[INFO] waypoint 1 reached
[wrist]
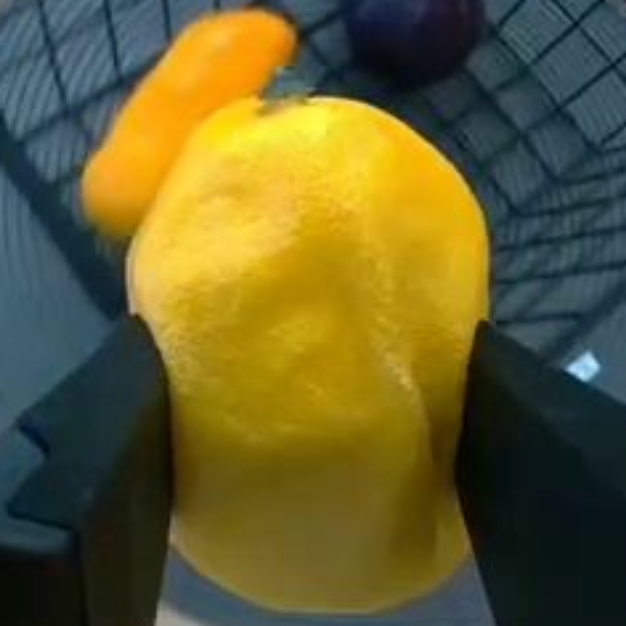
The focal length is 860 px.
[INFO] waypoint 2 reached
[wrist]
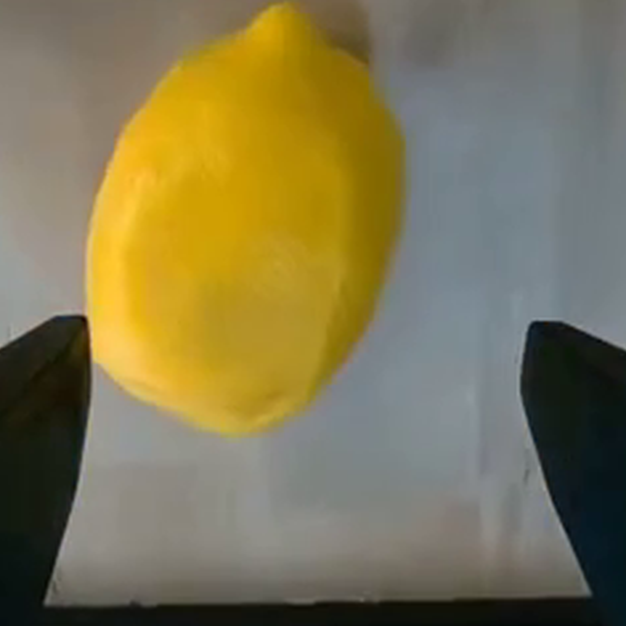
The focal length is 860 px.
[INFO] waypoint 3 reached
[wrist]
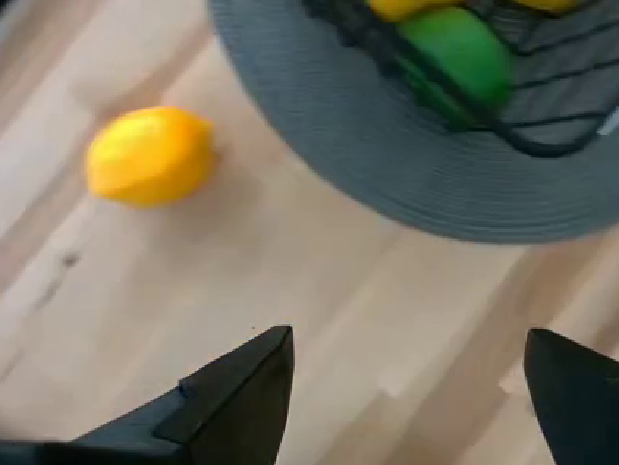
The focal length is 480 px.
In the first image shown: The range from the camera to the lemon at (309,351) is 3.5 in.
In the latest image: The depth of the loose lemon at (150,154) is 9.3 in.
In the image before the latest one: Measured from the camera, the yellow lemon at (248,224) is 4.4 in away.
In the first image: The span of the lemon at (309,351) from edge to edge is 1.3 in.
